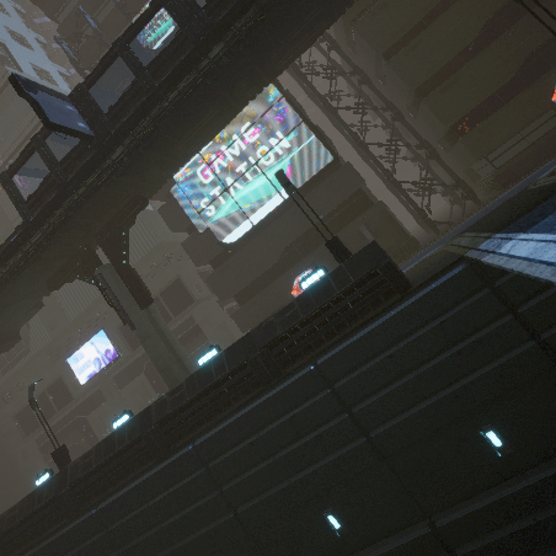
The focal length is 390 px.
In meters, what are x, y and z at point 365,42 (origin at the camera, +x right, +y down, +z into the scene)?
(5.11, -13.88, 22.41)

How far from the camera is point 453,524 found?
13723mm

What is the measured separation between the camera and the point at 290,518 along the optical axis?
15.3 metres

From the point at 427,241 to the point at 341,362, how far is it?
42.5 feet

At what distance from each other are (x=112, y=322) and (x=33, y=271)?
1522cm

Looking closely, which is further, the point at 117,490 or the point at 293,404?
the point at 117,490

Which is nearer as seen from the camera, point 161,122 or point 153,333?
point 161,122

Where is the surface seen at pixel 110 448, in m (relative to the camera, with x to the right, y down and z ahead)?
(-7.59, 7.54, 17.81)

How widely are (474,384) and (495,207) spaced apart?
9.03 meters

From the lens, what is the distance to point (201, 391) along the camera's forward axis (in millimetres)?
16154

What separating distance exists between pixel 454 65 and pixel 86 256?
2343 centimetres

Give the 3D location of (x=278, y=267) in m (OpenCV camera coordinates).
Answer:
(-0.07, -0.82, 26.61)

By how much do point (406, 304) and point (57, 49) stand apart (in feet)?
230

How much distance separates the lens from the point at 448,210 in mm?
36636

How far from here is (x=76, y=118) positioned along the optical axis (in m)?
15.2

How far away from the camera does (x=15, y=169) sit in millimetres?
17423

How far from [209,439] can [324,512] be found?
15.4 ft

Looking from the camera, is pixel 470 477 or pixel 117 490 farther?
pixel 117 490

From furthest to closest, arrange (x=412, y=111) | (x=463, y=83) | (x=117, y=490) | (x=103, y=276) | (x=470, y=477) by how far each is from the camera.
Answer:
1. (x=412, y=111)
2. (x=463, y=83)
3. (x=103, y=276)
4. (x=117, y=490)
5. (x=470, y=477)

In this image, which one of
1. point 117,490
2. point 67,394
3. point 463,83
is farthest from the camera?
point 67,394

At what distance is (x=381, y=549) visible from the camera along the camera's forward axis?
47.5ft

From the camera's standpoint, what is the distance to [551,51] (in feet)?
70.7

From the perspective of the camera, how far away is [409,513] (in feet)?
46.7
